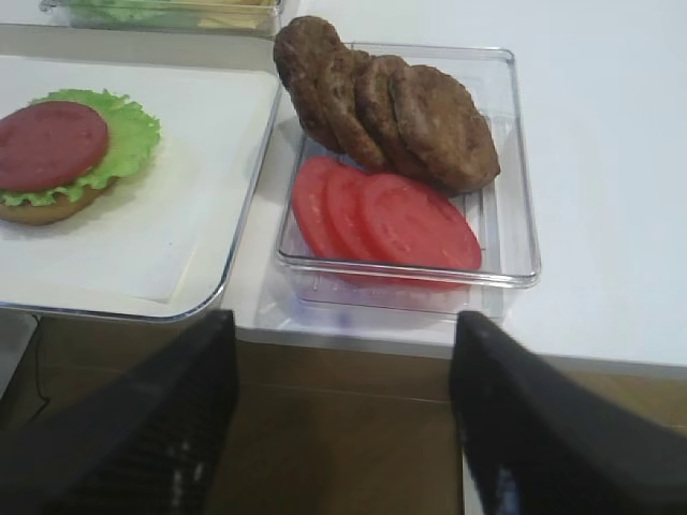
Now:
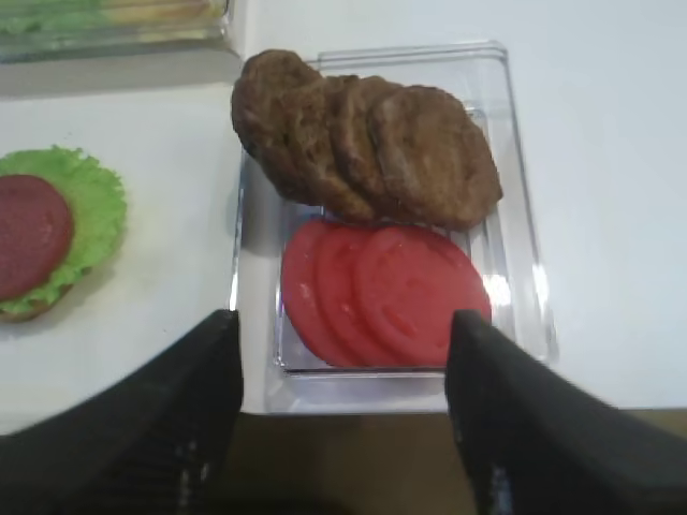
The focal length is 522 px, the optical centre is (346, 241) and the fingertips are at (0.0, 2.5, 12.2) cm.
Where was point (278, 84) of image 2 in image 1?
[316, 42]
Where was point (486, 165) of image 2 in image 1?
[488, 145]
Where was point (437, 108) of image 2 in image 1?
[449, 90]
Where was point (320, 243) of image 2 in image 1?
[331, 171]
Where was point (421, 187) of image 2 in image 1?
[429, 133]
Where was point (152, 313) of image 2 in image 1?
[164, 231]
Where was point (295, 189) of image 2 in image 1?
[317, 124]
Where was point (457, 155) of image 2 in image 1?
[463, 129]
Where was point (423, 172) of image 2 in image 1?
[432, 126]
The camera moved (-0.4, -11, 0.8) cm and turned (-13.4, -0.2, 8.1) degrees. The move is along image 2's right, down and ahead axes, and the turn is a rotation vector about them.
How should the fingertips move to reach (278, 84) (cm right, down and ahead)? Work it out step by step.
Match in image 1: (316, 42)
Lens distortion: small
With the camera's turn undone = (316, 42) rotated by (13.4, 0.2, -8.1) degrees = (273, -107)
Shift in y = -107 - 84 = -191 px
Pixels from centre = -107 - 241 = -348 px
Depth = (focal length * move down - pixels from centre * move ahead) / shift = (522 * (-11) - (-348) * 0.8) / (-191) = (-5742 - (-278.4)) / (-191) = -5463.6 / (-191) = 28.6 cm
Right of the camera = (x - centre x) * depth / focal length = (278 - 346) * 28.6 / 522 = -3.7 cm
Down from the camera = (y - centre y) * depth / focal length = (84 - 241) * 28.6 / 522 = -8.6 cm
From the fingertips = (right, down, depth) - fingertips = (-3.7, -8.6, 28.6) - (0.0, 2.5, 12.2) = (-3.7, -11.1, 16.4) cm
Would the fingertips close on that exact spot? no
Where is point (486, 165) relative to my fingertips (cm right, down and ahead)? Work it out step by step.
Match in image 1: (488, 145)
Lens distortion: small
With the camera's turn undone = (488, 145) rotated by (13.4, 0.2, -8.1) degrees = (476, -11)
Shift in y = -11 - 165 = -176 px
Pixels from centre = -11 - 241 = -252 px
Depth = (focal length * move down - pixels from centre * move ahead) / shift = (522 * (-11) - (-252) * 0.8) / (-176) = (-5742 - (-201.6)) / (-176) = -5540.4 / (-176) = 31.5 cm
Right of the camera = (x - centre x) * depth / focal length = (486 - 346) * 31.5 / 522 = 8.4 cm
Down from the camera = (y - centre y) * depth / focal length = (165 - 241) * 31.5 / 522 = -4.6 cm
From the fingertips = (right, down, depth) - fingertips = (8.4, -4.6, 31.5) - (0.0, 2.5, 12.2) = (8.4, -7.1, 19.3) cm
Would the fingertips close on that exact spot? no
